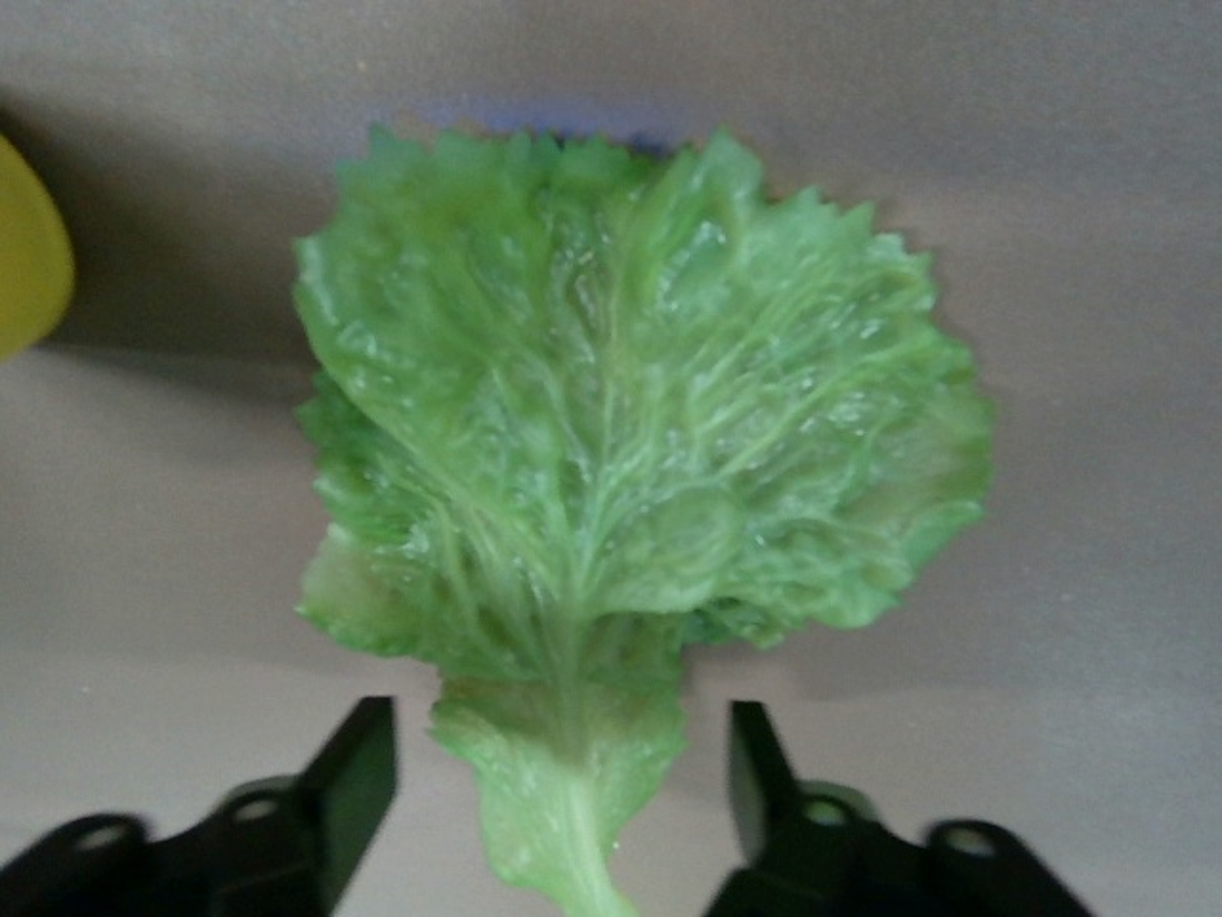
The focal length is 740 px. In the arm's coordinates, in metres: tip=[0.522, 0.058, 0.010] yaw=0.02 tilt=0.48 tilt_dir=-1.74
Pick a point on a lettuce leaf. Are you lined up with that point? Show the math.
Lettuce leaf: pixel (631, 478)
Spot straight below the gripper: (567, 730)
Offset right in the image ≈ 0.014 m
Offset up in the image ≈ 0.072 m
Image right, in the arm's axes = (cos(yaw), sin(yaw)) = (cos(0.02), sin(0.02)) = (1.000, 0.020)
Image up, in the arm's axes = (-sin(yaw), cos(yaw)) = (-0.020, 1.000)
Move = offset right × image right + offset up × image up = 0.014 × (1.000, 0.020) + 0.072 × (-0.020, 1.000) = (0.013, 0.072) m
New position = tip + move = (0.522, 0.058) + (0.013, 0.072) = (0.535, 0.130) m
Length of the move = √(0.013² + 0.072²) = 0.073 m
Lined up (within 0.02 m)? 0.073 ≥ 0.02, so no
